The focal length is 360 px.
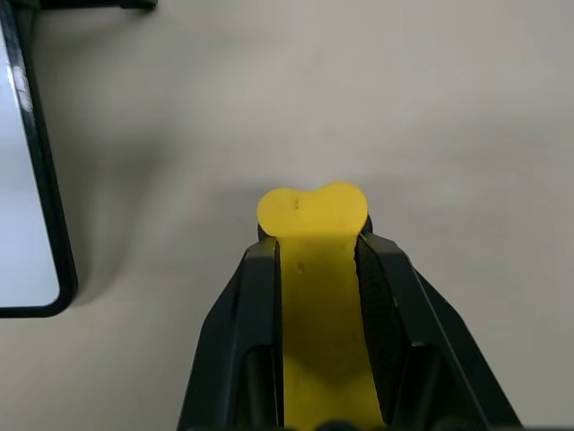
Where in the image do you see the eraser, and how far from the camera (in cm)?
(312, 234), 9.4 cm

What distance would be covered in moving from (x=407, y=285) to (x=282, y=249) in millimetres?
35

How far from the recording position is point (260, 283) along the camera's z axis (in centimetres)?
7.0

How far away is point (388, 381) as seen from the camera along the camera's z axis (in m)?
0.068

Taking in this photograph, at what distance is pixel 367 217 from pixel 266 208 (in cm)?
2.8

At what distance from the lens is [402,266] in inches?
2.90

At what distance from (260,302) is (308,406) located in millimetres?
35

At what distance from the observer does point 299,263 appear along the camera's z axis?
0.304 ft

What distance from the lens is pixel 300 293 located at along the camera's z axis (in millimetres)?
92

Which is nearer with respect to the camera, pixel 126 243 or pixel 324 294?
pixel 324 294

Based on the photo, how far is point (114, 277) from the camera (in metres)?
0.131

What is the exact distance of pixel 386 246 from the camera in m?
0.085

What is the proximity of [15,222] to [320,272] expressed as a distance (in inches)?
4.09

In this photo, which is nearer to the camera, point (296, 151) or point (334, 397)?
point (334, 397)

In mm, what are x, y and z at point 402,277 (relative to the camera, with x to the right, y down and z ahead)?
(24, 13, 71)

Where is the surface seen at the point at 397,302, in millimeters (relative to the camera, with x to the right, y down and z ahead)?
(22, 16, 66)

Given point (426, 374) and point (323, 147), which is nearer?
point (426, 374)

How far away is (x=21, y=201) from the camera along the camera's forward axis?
11.8 cm
